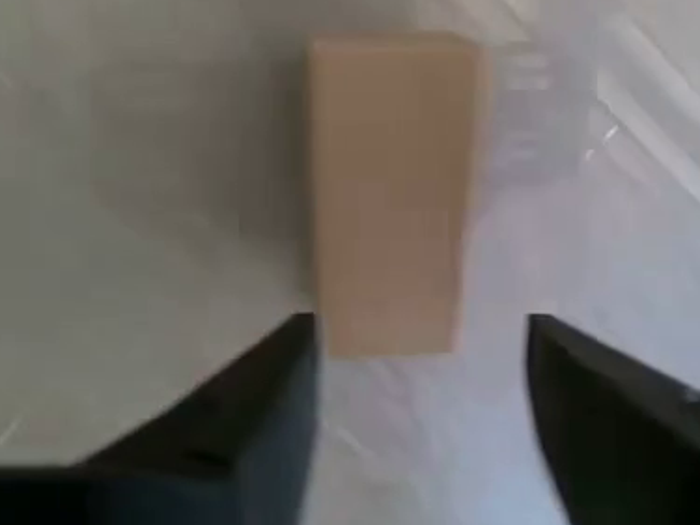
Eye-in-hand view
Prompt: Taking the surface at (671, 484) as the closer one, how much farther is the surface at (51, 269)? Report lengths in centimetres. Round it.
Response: around 7 centimeters

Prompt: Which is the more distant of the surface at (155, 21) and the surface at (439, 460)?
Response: the surface at (439, 460)

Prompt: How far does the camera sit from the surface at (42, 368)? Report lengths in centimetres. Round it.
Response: around 15 centimeters

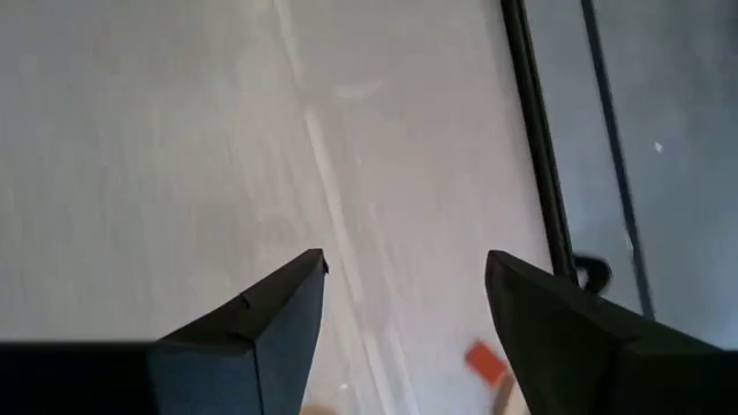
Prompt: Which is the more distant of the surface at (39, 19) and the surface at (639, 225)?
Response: the surface at (639, 225)

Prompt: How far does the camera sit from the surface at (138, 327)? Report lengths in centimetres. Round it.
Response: around 33 centimeters

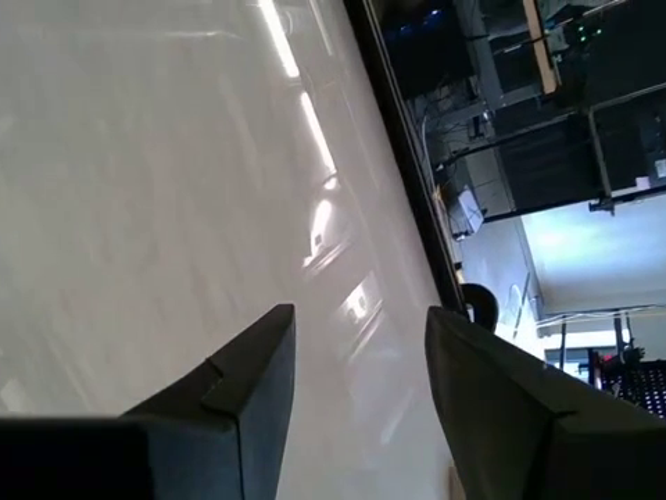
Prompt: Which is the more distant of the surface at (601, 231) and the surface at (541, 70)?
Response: the surface at (601, 231)

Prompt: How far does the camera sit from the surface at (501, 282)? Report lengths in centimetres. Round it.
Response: around 425 centimeters

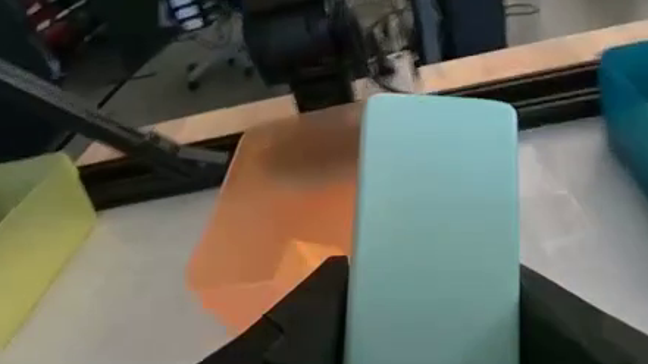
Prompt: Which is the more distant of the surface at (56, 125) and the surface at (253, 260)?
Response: the surface at (56, 125)

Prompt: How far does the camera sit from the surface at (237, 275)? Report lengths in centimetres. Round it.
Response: around 30 centimeters

